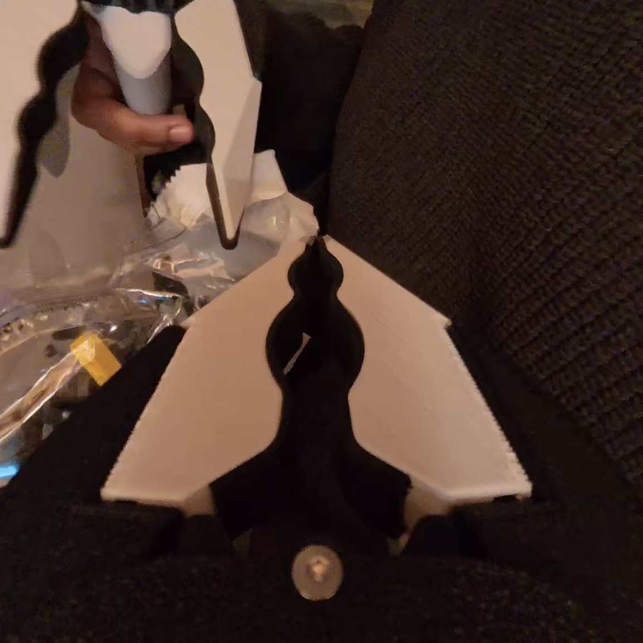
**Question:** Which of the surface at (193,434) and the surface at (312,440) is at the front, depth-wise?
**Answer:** The surface at (193,434)

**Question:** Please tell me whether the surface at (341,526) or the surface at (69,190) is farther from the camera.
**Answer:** The surface at (69,190)

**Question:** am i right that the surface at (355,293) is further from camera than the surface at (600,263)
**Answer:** No

